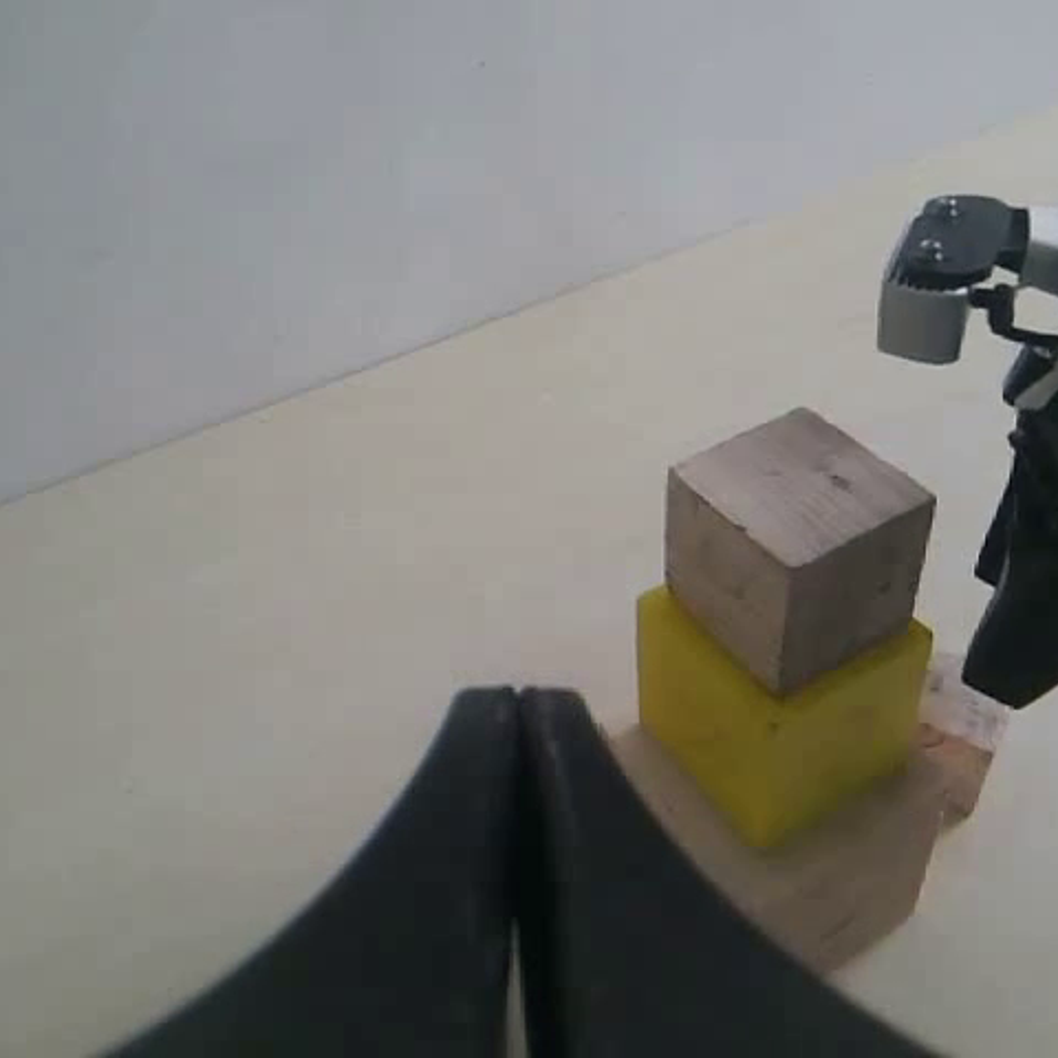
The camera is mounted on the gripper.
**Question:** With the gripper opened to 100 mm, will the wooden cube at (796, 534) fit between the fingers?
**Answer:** yes

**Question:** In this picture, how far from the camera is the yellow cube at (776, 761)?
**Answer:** 301 mm

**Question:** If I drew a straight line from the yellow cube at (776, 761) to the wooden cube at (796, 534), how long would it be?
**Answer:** 70 mm

